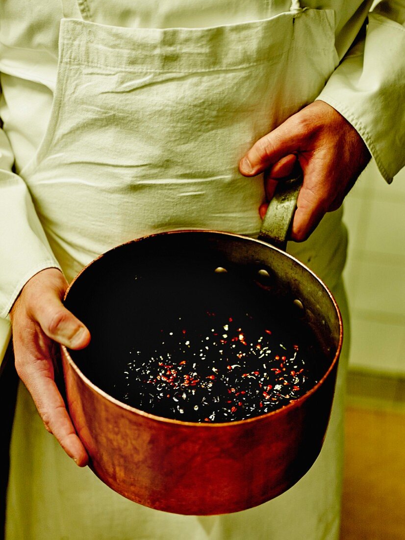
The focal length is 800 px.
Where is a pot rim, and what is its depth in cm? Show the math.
Pixel: (207, 425)
Opposite edges: (63, 345), (341, 345)
Size in the image = 341 - 63 = 278 px
Physical size ~ 23.0 cm
Depth = focal length * physical size / size in the image = 800 * 23.0 / 278 = 66.2 cm
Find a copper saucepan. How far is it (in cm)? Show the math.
Pixel: (181, 444)
Opposite edges: (191, 512), (202, 231)
Size in the image = sqrt((202 - 191)**2 + (512 - 231)**2) = 281 px
Physical size ~ 25.1 cm
Depth = focal length * physical size / size in the image = 800 * 25.1 / 281 = 71.5 cm
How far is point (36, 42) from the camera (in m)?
0.815
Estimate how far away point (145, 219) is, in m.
0.877
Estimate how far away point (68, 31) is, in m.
0.782
